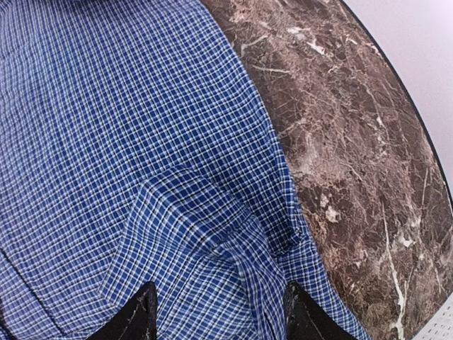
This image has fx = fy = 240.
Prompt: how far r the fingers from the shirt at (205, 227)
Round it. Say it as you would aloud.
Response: Five centimetres

